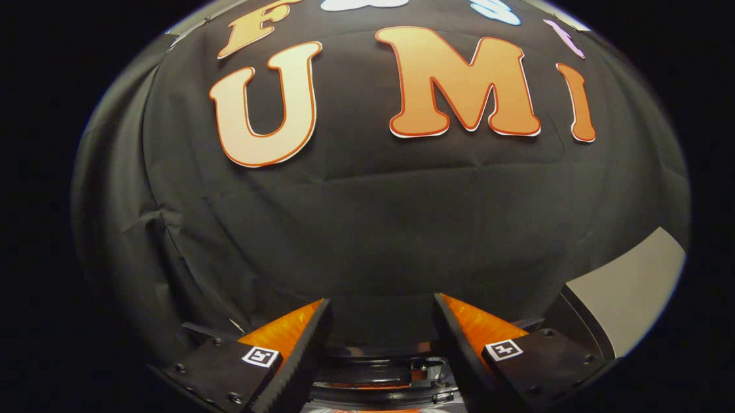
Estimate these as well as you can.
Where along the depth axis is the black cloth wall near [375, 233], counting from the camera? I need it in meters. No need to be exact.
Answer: 0.49 m
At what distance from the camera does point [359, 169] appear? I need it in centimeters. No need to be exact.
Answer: 44 cm
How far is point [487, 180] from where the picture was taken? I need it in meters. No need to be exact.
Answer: 0.42 m
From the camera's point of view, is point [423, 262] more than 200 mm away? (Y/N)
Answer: Y
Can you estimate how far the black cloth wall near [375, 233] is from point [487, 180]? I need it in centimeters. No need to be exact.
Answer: 29 cm
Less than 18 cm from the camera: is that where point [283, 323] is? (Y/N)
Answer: Y
